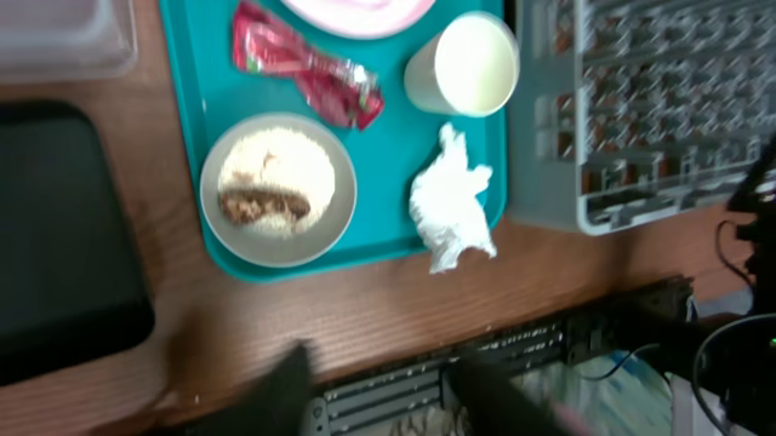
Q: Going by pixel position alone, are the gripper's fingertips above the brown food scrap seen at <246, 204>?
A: no
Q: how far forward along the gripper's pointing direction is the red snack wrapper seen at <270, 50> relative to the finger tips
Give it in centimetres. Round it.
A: 27 cm
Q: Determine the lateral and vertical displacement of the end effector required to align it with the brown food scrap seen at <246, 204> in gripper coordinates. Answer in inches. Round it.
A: 5 in left, then 2 in down
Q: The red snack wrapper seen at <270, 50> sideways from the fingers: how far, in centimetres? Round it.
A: 10 cm left
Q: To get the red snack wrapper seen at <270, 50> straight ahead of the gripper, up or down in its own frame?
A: up
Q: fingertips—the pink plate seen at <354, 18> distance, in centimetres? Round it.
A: 32 cm
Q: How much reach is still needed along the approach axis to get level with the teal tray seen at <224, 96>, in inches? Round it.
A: 10 in
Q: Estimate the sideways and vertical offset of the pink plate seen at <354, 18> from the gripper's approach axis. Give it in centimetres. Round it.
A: 3 cm left, then 8 cm up
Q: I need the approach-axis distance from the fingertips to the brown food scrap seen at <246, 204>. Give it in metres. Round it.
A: 0.22 m
